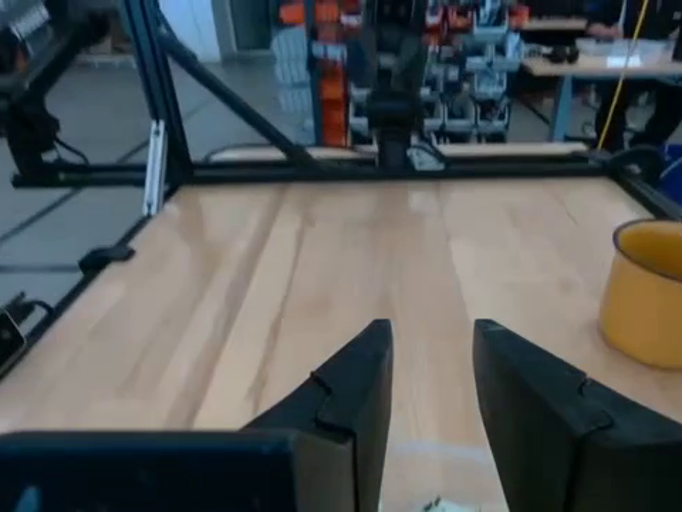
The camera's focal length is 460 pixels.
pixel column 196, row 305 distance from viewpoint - 49cm
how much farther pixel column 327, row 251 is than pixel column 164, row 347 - 13cm
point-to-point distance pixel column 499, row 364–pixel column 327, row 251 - 49cm
